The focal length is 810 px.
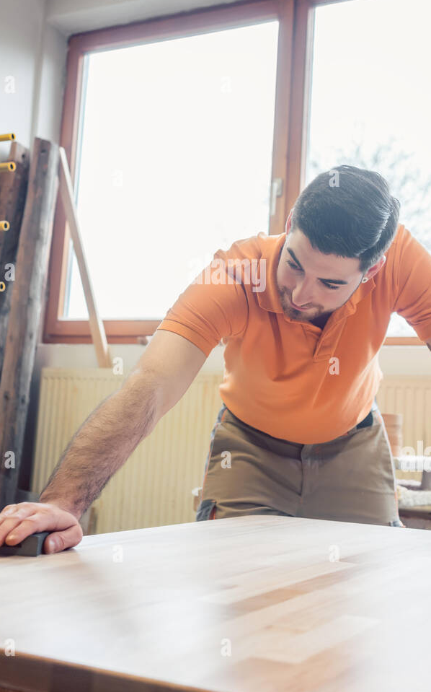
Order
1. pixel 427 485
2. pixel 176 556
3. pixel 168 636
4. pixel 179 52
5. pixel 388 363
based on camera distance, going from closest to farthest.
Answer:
pixel 168 636
pixel 176 556
pixel 427 485
pixel 388 363
pixel 179 52

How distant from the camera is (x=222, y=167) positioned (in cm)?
375

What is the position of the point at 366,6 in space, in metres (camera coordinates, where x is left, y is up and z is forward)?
(-0.66, 1.48, 3.47)

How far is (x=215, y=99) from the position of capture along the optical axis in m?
3.80

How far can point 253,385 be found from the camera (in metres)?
1.69

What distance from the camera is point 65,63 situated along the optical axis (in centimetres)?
421

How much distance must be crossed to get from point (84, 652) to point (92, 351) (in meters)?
3.29

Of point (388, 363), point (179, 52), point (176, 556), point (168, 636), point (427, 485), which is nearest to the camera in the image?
point (168, 636)

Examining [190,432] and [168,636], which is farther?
[190,432]

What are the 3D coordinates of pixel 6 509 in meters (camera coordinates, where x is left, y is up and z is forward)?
(0.27, -0.21, 1.06)

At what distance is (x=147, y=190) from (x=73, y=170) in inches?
18.7

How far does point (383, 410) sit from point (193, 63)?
195 centimetres

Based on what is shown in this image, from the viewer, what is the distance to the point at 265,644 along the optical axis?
632mm

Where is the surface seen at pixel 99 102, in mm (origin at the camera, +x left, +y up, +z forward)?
(601, 1257, 4149)

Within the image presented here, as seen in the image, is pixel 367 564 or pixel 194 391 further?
pixel 194 391

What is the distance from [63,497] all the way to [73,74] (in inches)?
137

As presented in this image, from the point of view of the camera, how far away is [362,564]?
104 cm

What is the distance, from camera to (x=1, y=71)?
3822 millimetres

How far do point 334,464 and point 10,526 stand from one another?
859 millimetres

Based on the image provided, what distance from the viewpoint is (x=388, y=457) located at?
1783 mm

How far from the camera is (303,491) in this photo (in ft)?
5.60

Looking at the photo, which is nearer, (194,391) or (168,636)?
(168,636)

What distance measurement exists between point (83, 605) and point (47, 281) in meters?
3.51
